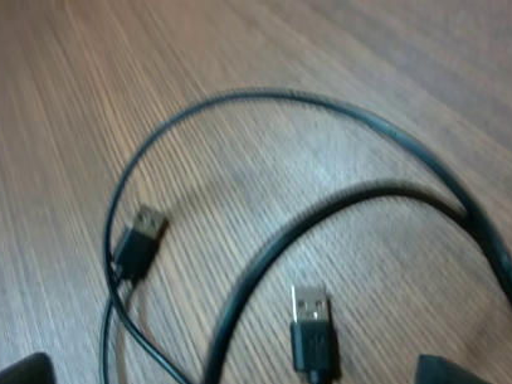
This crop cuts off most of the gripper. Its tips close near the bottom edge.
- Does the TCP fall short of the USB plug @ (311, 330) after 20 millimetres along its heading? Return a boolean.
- True
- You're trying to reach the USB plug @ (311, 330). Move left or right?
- Right
